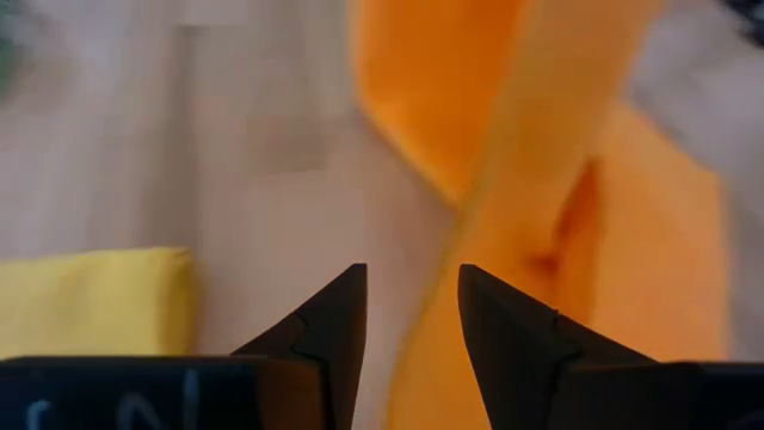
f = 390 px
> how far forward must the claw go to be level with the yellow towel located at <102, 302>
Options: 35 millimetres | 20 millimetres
35 millimetres
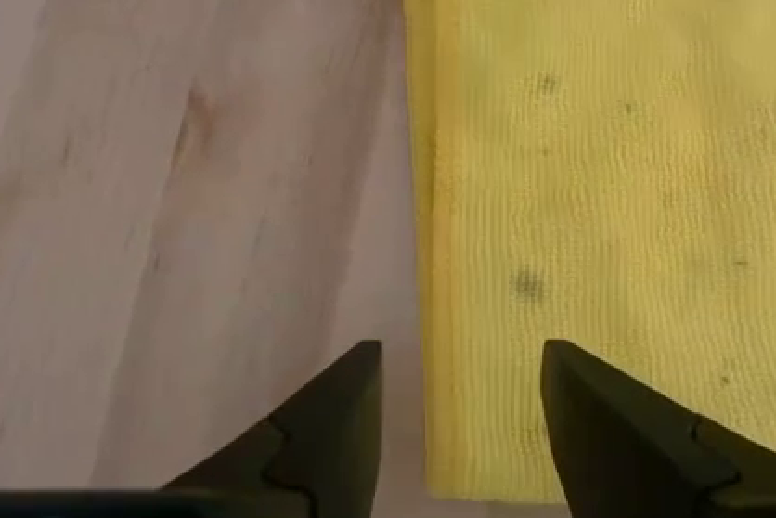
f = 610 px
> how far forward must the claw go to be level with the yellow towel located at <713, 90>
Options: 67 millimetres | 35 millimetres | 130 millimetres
67 millimetres
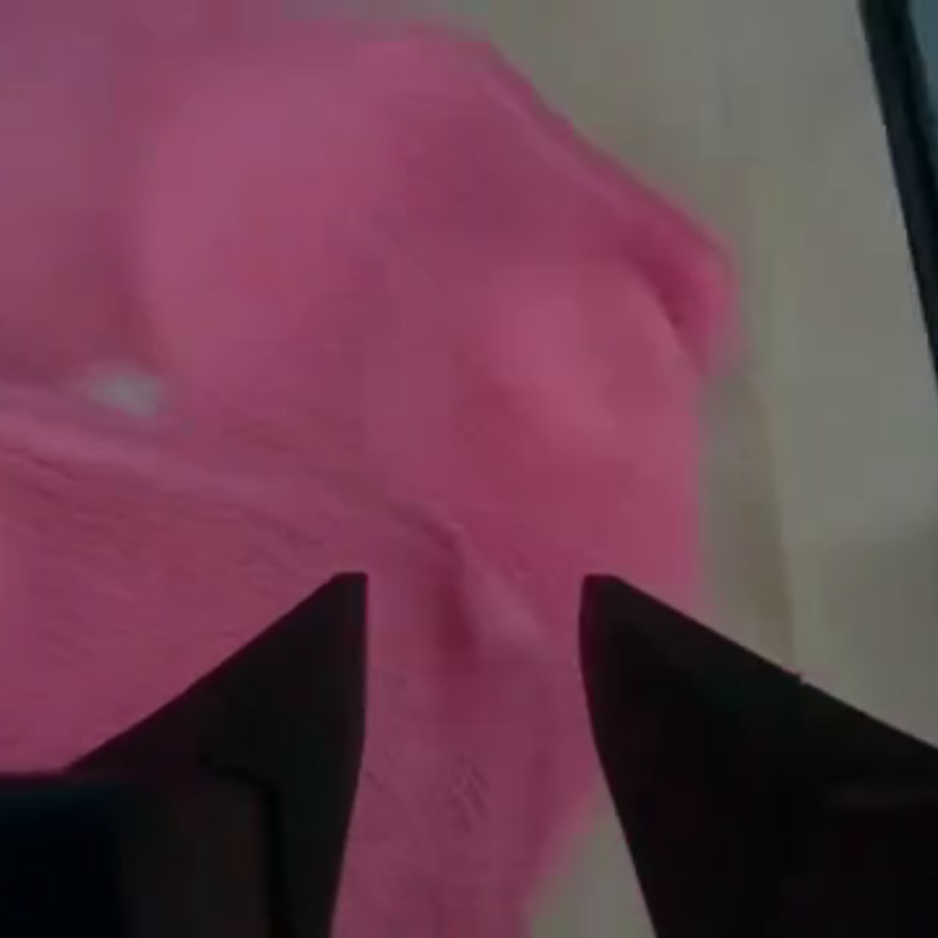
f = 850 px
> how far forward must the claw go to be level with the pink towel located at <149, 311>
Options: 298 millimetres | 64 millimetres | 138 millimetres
64 millimetres
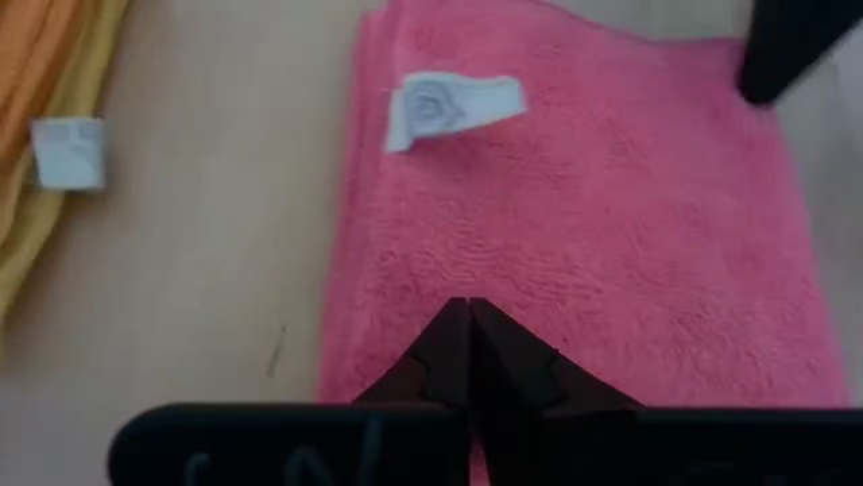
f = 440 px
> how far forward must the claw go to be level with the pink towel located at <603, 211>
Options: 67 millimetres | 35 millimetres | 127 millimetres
35 millimetres
